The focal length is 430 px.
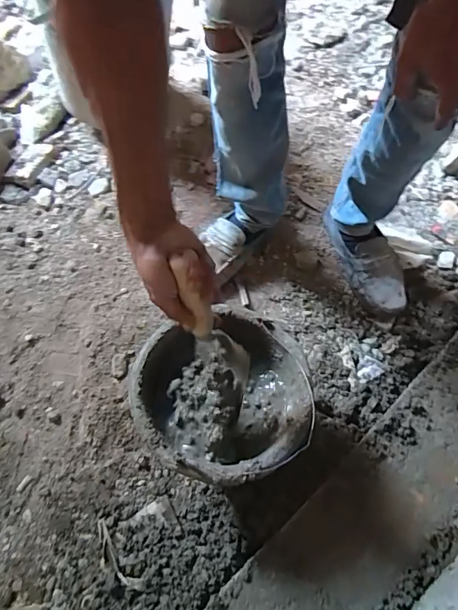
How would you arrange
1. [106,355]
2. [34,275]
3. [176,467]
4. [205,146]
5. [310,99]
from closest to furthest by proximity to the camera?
1. [176,467]
2. [106,355]
3. [34,275]
4. [205,146]
5. [310,99]

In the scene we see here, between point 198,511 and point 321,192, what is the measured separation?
0.680 m

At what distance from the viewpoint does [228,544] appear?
62.0cm

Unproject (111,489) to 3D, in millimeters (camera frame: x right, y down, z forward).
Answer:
(-187, 294, 669)

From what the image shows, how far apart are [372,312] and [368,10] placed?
95.1 cm

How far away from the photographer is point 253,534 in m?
0.617

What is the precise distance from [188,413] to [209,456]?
6.6 cm

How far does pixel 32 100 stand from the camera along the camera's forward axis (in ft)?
3.482

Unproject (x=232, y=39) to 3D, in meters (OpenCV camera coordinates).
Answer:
(0.003, -0.293, 0.480)

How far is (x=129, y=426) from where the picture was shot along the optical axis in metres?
0.708

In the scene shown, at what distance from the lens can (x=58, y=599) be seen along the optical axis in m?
0.611

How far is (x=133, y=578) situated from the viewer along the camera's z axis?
615mm

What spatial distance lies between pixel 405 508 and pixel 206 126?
32.61 inches

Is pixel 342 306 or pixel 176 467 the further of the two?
pixel 342 306

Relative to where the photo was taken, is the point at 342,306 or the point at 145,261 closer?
the point at 145,261

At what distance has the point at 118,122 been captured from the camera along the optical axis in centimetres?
38.1

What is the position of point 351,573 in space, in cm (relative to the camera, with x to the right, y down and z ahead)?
(17.1, 37.3, 57.9)

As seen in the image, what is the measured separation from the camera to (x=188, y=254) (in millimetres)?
446

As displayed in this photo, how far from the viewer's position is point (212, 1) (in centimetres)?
45.6

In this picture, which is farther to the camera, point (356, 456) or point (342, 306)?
point (342, 306)

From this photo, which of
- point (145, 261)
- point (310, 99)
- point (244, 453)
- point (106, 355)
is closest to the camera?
point (145, 261)

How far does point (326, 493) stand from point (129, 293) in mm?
496

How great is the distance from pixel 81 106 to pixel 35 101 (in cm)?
18.6
